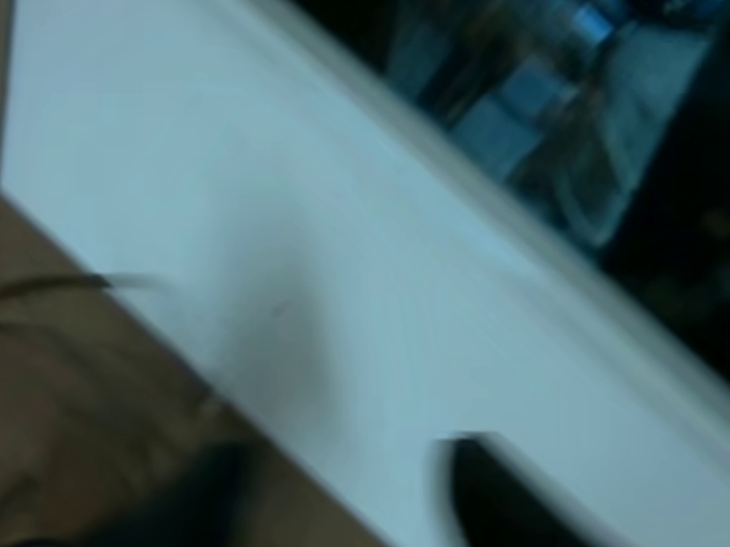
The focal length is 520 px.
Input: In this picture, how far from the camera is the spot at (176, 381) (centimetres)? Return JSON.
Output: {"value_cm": 56.8}
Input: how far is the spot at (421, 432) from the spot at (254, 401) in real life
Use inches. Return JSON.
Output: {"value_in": 7.7}
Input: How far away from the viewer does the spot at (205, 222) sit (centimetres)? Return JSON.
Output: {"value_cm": 48.1}
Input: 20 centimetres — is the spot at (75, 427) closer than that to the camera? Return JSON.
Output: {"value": false}
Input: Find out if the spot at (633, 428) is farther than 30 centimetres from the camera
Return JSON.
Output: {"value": true}
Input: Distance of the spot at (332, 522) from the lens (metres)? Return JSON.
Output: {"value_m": 0.556}
